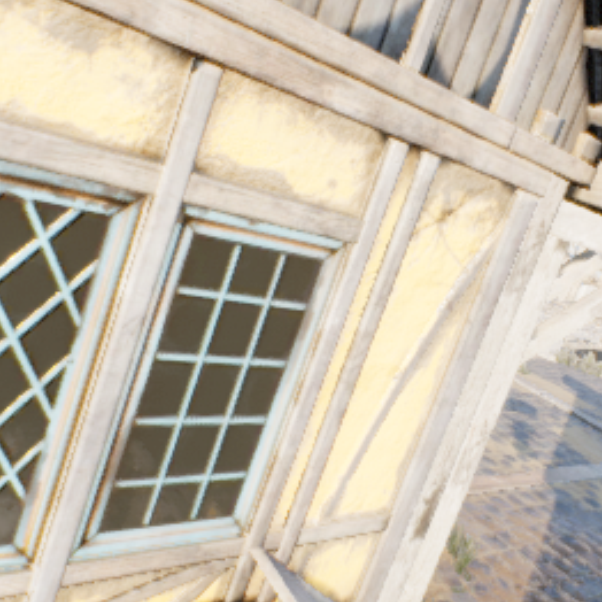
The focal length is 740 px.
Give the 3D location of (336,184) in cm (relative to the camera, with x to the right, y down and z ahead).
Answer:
(15, -44, 281)

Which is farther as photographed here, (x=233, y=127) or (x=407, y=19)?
(x=407, y=19)

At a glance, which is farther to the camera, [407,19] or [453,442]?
[453,442]

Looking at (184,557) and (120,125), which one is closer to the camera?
(120,125)

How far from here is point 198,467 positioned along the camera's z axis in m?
2.96

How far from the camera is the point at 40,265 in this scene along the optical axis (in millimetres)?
2311

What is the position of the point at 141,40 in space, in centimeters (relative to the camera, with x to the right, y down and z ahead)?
(-44, -75, 221)

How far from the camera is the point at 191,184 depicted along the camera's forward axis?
7.99ft

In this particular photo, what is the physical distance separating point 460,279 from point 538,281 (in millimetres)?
641

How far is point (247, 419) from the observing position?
301 cm

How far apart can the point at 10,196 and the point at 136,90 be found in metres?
0.46

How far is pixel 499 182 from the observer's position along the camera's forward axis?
334cm

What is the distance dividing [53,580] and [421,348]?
5.73 ft

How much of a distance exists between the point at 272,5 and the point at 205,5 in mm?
227

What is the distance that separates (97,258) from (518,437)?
7.89 metres

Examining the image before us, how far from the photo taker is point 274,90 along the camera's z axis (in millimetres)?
2507

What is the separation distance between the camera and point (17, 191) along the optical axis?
2.20 meters

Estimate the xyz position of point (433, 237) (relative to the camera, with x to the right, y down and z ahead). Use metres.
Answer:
(0.60, -0.28, 3.22)

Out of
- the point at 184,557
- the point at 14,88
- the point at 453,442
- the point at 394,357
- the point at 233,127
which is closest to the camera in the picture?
the point at 14,88

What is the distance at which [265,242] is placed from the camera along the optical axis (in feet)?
8.94

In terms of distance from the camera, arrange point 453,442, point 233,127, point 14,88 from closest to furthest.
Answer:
point 14,88
point 233,127
point 453,442

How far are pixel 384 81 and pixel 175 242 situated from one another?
3.16 ft

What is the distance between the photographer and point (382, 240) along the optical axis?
120 inches
